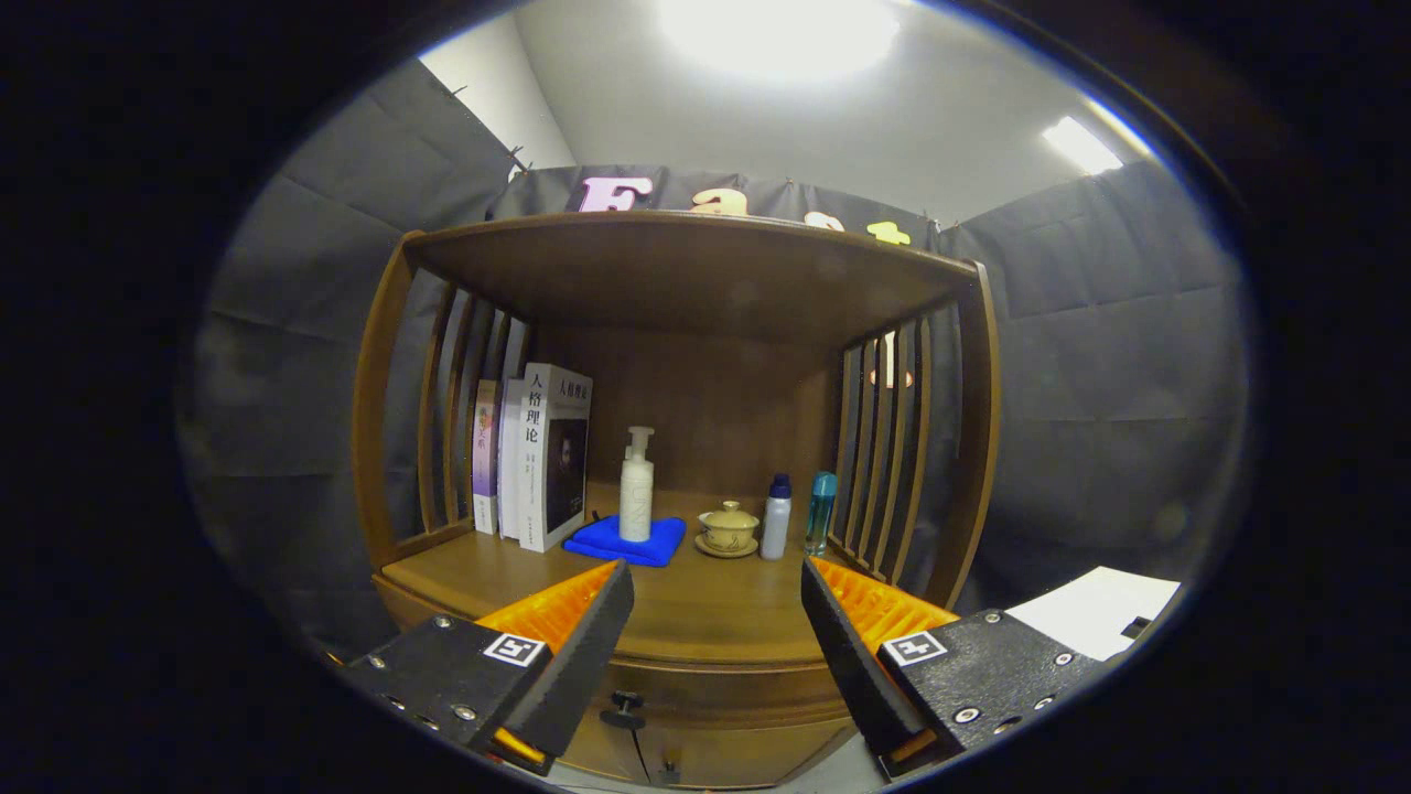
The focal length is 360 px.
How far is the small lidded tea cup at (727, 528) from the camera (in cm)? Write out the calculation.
Real size ≈ 7.2 cm
Opposite edges: (699, 524), (754, 533)
Size in pixels = √((754 − 699)² + (533 − 524)²) = 56 px
Depth = focal length × real size ÷ size in pixels = 360 × 7.2 ÷ 56 = 46.3 cm
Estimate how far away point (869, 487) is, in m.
0.418
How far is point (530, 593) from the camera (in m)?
0.283
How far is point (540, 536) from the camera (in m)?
0.383
